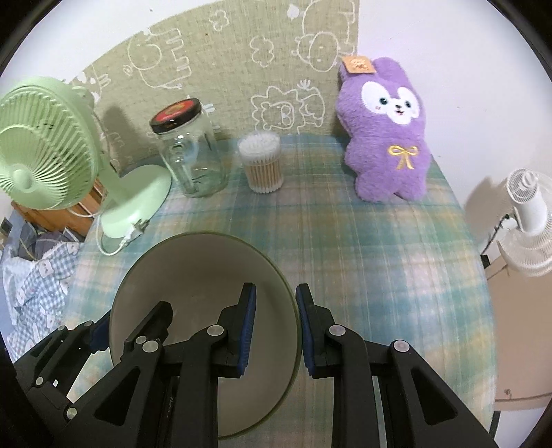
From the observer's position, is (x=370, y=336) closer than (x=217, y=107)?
Yes

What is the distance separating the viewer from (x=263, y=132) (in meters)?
0.265

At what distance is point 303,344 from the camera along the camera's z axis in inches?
3.40

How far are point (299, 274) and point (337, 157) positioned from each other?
0.699 ft

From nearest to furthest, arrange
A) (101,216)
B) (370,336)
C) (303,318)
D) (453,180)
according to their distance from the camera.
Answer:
(303,318) < (370,336) < (101,216) < (453,180)

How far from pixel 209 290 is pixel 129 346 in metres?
0.074

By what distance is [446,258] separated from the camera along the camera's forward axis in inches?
8.47

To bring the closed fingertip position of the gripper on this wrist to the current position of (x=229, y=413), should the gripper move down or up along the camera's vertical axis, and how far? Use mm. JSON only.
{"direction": "down", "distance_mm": 68}

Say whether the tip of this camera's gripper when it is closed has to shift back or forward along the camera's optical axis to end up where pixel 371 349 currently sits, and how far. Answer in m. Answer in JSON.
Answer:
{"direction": "back", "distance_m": 0.058}

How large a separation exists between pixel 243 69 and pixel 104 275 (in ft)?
1.303

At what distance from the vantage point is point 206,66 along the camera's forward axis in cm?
24.3

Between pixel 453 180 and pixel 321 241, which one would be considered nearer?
pixel 321 241

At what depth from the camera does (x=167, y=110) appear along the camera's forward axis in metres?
0.220

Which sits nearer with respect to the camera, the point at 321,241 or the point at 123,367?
the point at 123,367

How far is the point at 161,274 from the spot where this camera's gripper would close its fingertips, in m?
0.082

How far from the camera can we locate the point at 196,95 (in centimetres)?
28.9

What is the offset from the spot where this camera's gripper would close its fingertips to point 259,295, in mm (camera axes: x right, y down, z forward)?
(-10, -3, -10)

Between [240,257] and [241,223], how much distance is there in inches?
6.44

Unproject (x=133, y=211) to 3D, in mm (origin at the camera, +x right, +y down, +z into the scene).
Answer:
(-235, -41, 297)

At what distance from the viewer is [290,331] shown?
0.097m

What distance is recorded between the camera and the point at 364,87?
207 mm

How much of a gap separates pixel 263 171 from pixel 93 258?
0.340 meters

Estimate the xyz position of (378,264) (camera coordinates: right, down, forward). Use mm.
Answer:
(122, 33, 228)

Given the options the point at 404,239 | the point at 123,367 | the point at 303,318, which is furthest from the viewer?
the point at 404,239

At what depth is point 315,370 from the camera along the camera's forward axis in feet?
0.217

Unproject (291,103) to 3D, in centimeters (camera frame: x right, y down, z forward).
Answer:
(2.7, -22.4, 30.8)
